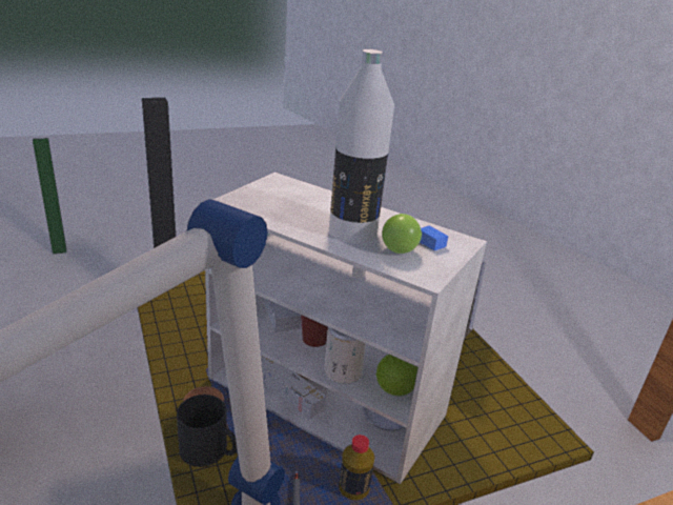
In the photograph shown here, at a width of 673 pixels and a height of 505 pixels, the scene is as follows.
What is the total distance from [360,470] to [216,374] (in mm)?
437

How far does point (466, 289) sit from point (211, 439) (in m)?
0.536

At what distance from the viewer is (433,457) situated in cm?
115.0

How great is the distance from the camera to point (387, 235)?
951 mm

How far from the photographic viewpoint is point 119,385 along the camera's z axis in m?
2.397

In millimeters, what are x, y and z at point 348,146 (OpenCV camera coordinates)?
(19, -168, 922)

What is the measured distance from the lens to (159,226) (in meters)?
2.478

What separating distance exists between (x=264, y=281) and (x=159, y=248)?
0.494 metres

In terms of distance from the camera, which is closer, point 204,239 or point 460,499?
point 204,239

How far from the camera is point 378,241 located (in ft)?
3.323

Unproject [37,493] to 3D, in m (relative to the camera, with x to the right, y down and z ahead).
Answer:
(-0.996, 0.803, 1.927)

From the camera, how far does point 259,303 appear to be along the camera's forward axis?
4.282 feet

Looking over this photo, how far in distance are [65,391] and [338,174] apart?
189.6 cm

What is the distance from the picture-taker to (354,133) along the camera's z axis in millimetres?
907

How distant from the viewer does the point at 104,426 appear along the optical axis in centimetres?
220.1

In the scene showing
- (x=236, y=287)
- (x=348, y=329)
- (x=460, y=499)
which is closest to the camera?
(x=236, y=287)

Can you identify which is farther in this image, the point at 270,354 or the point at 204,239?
the point at 270,354
